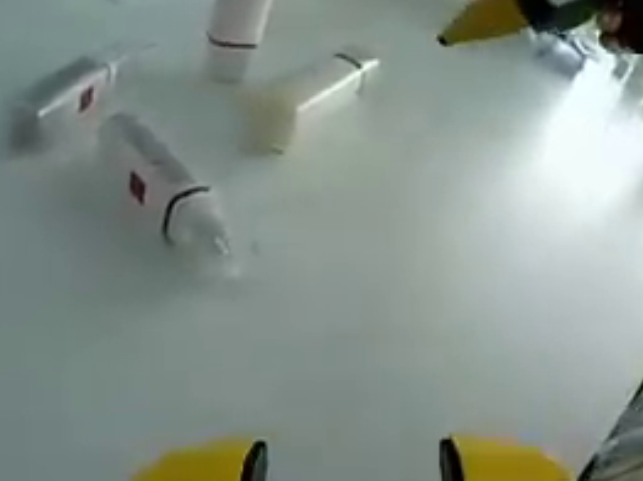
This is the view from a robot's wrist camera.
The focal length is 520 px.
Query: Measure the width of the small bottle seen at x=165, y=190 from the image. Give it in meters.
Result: 0.032
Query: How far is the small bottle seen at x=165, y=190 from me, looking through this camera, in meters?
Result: 0.251
